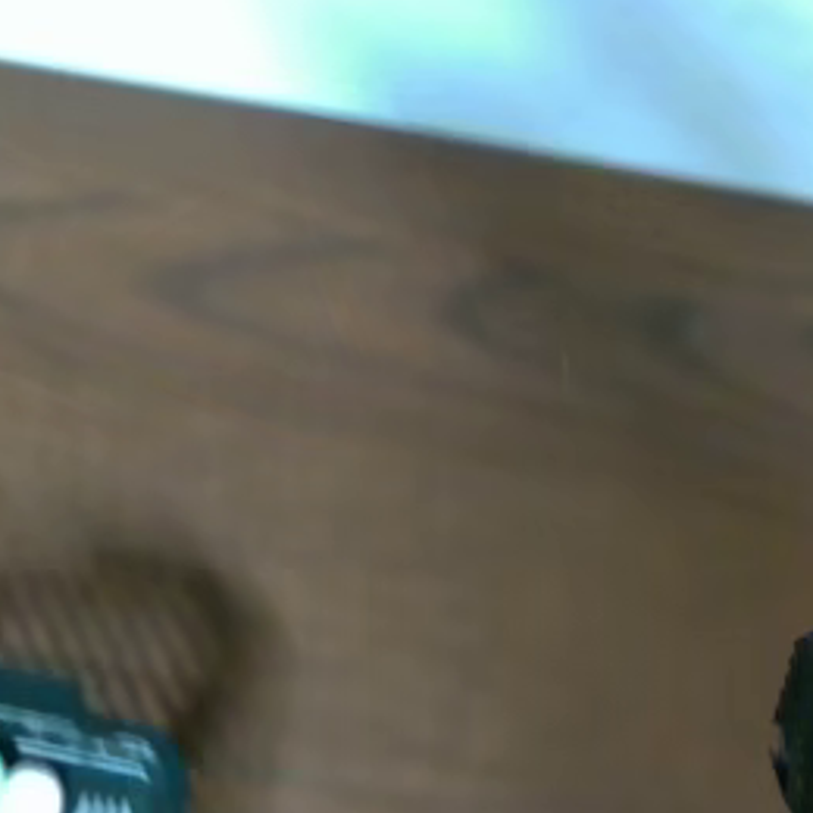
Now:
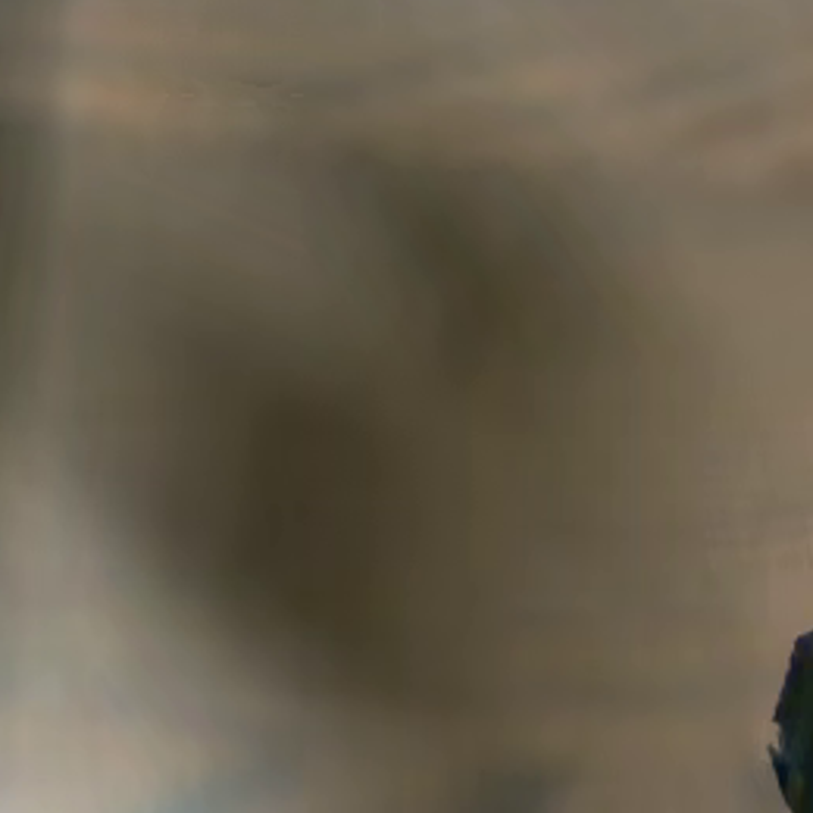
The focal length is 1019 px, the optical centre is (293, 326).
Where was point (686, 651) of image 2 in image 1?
out of view
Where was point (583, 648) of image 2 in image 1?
out of view
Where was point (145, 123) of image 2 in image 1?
out of view
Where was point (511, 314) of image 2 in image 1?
out of view
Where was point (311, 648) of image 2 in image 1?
out of view
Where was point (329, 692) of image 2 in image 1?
out of view
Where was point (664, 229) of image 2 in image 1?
out of view
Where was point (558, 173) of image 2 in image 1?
out of view
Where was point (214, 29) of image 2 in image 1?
out of view
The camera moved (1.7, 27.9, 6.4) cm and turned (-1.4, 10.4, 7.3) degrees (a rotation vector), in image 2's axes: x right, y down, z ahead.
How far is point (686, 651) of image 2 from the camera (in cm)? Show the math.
In image 1: out of view, so can't triangulate
Estimated depth ≈ 27.7 cm
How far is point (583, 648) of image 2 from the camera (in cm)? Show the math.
In image 1: out of view, so can't triangulate
Estimated depth ≈ 27.4 cm
